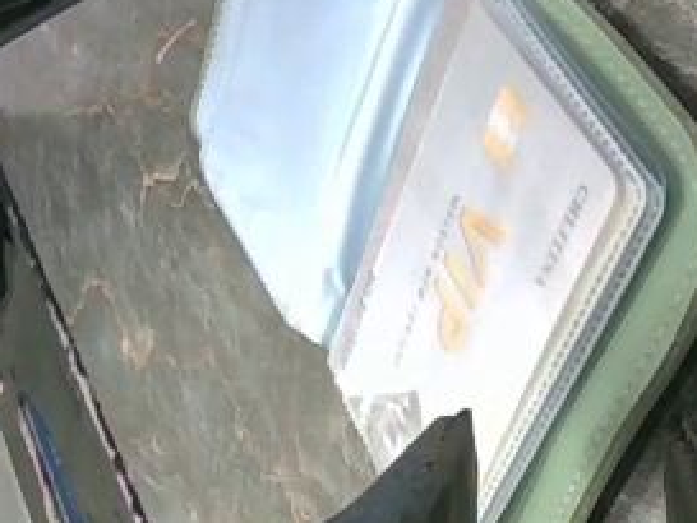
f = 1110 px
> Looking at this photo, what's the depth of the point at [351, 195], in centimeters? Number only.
21.3
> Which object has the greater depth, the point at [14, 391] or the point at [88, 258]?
point at [14, 391]
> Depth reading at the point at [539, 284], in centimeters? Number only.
15.6
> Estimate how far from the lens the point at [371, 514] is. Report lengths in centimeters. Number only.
10.6
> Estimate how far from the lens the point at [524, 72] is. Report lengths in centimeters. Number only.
15.8
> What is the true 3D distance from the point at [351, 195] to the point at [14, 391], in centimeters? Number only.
36.4
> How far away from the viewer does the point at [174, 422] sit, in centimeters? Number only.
35.1
